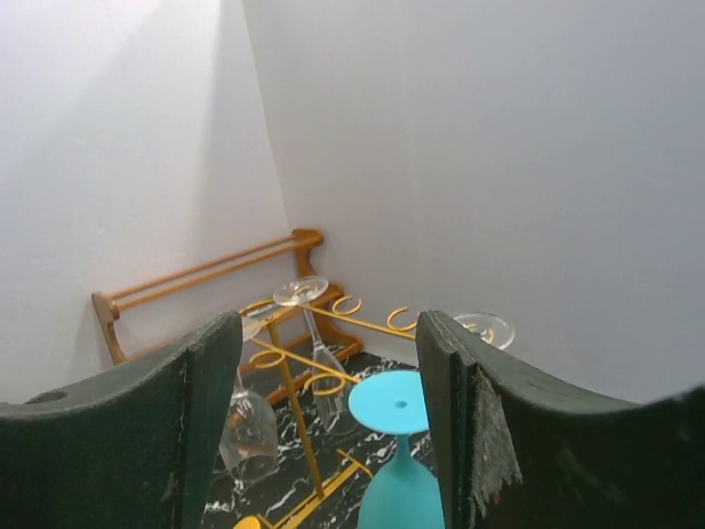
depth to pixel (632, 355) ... 0.69m.
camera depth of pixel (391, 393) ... 0.32m.
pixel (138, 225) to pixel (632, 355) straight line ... 0.91m.
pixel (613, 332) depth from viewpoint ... 0.70m.
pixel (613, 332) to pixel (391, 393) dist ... 0.54m.
